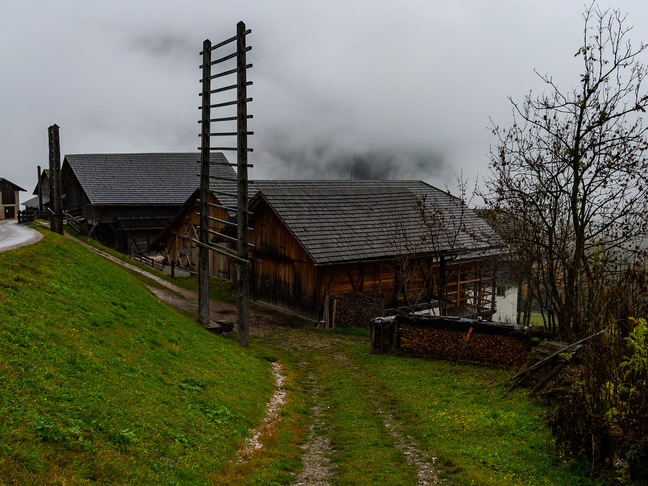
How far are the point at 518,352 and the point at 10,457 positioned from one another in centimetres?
1414

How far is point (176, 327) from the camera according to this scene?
50.6 ft

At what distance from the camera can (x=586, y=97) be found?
1176 cm

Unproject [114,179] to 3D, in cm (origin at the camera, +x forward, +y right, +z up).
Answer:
(4472, -1848, 560)

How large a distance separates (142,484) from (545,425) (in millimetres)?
7170

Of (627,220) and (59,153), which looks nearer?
(627,220)

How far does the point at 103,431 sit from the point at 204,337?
9.34m

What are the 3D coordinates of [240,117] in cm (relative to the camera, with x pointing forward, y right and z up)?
(1681, -280, 422)

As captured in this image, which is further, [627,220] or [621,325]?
[627,220]

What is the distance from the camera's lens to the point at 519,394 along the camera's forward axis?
1228cm

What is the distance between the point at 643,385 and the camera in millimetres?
6463

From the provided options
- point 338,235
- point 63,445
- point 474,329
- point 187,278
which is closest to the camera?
point 63,445

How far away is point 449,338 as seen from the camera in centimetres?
1733

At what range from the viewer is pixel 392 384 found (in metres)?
14.3

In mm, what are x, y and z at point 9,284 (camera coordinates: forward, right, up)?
(10729, -6612, -887)

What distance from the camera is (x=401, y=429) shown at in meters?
10.5

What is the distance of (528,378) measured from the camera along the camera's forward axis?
1267cm

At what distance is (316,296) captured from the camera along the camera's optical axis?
2426cm

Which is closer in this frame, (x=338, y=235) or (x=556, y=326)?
(x=556, y=326)

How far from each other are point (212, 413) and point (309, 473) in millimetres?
2519

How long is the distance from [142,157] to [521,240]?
41.6 m

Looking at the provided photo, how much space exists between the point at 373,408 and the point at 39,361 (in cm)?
742

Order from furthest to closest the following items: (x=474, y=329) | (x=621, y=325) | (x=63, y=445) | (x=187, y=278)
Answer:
(x=187, y=278), (x=474, y=329), (x=621, y=325), (x=63, y=445)
